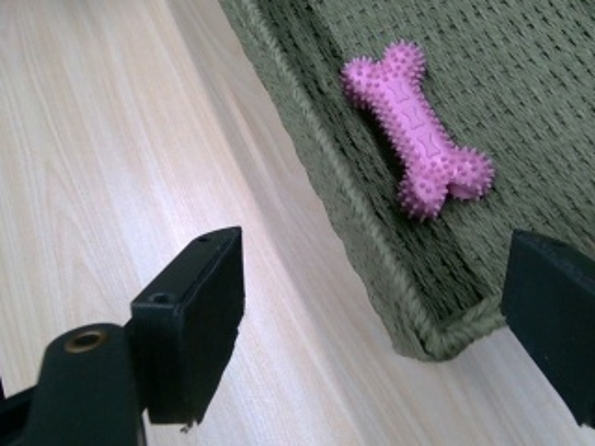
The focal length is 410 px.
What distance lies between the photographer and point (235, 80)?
312 millimetres

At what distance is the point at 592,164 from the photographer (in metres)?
0.237

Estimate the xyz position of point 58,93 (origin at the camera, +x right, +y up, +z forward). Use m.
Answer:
(-0.191, 0.104, 0.342)

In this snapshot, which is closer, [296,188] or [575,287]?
[575,287]

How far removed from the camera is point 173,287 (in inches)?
2.91

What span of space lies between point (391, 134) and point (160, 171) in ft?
0.548

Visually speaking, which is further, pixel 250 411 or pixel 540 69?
pixel 540 69

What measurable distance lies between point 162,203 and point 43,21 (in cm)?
21.7

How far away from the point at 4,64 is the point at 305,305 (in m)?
0.331

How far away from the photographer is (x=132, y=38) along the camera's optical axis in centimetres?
34.4

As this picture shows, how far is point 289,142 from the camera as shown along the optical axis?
0.943 feet

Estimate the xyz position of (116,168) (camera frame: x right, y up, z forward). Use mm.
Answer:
(-133, 41, 310)

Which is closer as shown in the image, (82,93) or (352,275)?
(352,275)

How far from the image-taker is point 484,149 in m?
0.254

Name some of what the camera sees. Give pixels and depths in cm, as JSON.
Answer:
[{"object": "pink spiky bone toy", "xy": [419, 131], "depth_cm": 23.5}]

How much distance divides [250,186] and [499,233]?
6.52 inches

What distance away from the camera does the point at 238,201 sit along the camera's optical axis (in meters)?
0.282

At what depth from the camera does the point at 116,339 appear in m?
0.068
